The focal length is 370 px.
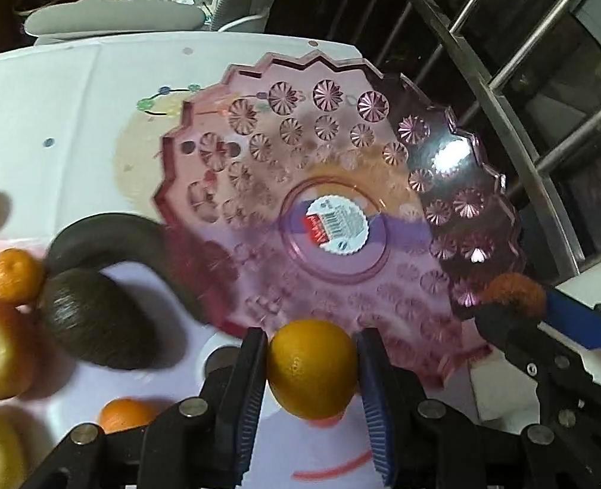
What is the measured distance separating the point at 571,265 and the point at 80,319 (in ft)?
1.33

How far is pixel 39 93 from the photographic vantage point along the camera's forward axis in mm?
283

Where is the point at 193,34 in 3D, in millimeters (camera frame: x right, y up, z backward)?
(-126, 245, -365)

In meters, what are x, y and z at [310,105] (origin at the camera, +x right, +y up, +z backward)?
(0.009, 0.120, -0.304)

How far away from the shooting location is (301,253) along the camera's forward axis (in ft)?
0.92

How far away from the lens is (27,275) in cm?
19.5

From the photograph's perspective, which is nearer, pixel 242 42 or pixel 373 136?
pixel 373 136

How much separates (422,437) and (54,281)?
8.22 inches

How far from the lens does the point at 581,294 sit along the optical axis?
0.17m

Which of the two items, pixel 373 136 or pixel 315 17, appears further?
pixel 315 17

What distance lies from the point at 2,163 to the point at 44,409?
217 mm

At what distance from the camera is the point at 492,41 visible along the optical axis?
1.180 ft

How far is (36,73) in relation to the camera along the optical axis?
292 mm

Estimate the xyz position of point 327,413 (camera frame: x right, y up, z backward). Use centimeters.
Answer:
(0.9, -5.5, -11.2)

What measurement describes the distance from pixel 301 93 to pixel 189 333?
0.700ft

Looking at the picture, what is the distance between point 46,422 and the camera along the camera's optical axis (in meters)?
0.18

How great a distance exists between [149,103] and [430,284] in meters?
0.30

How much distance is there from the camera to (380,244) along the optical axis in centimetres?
30.2

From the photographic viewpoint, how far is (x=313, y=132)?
0.31m

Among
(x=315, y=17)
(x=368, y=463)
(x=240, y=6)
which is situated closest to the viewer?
(x=368, y=463)

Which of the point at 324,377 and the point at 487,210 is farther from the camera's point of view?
the point at 487,210

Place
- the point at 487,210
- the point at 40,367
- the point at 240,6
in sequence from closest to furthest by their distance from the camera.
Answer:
the point at 40,367
the point at 487,210
the point at 240,6

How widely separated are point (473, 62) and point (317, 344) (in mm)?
434
